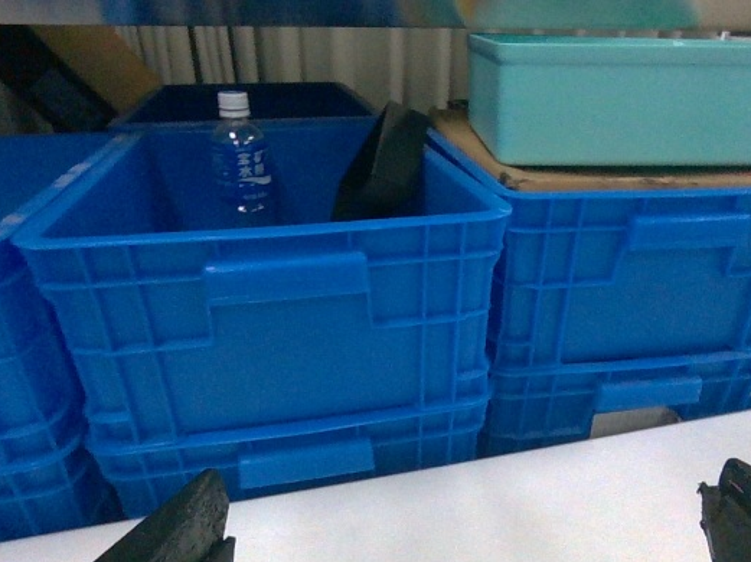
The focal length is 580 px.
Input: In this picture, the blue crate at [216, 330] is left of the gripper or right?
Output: Left
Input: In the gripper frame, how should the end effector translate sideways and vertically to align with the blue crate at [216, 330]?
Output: 146mm to the left, 113mm down
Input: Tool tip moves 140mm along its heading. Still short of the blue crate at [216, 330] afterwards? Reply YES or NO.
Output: YES
